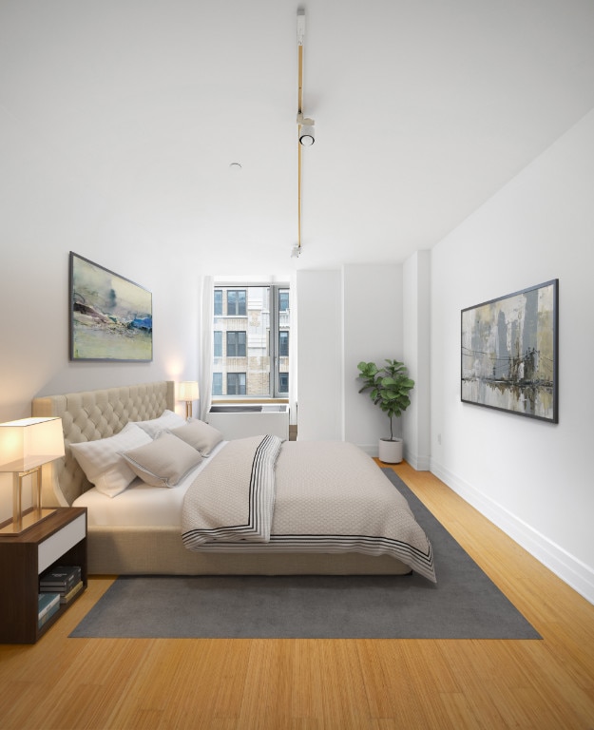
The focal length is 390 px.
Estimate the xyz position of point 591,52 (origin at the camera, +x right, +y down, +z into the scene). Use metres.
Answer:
(1.29, -1.36, 1.71)

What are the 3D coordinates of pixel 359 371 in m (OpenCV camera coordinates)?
(0.87, 0.09, 5.41)

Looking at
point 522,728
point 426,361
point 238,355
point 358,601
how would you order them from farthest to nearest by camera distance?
point 238,355 > point 426,361 > point 358,601 > point 522,728

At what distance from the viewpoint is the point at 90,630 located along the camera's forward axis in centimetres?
187

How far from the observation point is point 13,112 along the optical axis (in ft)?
6.92

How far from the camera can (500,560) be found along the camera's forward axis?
253 cm

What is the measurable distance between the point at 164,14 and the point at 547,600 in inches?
129

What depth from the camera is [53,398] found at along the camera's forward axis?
2.36m

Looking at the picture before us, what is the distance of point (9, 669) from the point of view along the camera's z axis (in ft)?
5.36

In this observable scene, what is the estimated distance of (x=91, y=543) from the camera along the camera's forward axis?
2.29 meters

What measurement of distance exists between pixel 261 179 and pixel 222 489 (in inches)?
87.2

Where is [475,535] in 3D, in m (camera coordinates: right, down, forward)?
(1.33, 1.27, 2.91)

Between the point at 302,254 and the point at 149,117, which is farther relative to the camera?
the point at 302,254

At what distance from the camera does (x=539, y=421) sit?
2.58 metres

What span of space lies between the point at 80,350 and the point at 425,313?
367 cm

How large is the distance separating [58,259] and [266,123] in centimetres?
159

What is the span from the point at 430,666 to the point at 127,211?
3.82 meters

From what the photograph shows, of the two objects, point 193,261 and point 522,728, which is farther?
point 193,261

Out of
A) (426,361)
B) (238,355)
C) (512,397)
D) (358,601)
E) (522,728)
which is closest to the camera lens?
(522,728)

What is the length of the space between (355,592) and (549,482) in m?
1.41

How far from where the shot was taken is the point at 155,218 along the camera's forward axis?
368 cm

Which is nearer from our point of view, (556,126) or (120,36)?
(120,36)

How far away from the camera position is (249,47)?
1.69 metres
